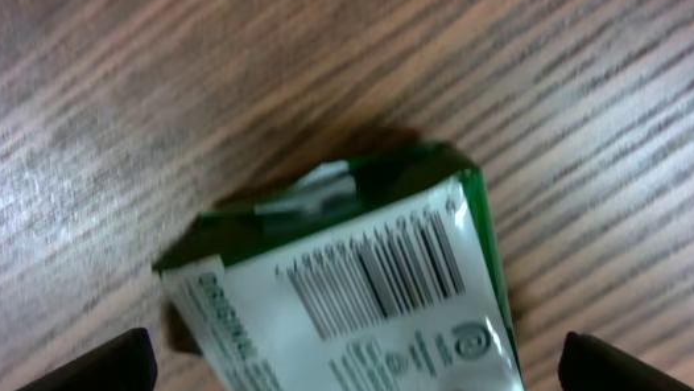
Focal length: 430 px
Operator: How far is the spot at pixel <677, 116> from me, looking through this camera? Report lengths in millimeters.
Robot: Approx. 86 mm.
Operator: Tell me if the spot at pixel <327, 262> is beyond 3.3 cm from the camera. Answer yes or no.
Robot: Yes.
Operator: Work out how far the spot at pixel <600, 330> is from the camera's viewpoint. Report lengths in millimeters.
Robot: Approx. 105 mm.
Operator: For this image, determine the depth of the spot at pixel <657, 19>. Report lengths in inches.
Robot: Approx. 3 in.
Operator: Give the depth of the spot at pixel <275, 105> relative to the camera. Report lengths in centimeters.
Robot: Approx. 9 cm.
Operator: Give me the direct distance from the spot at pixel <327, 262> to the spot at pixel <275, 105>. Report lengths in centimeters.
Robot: Approx. 4 cm.
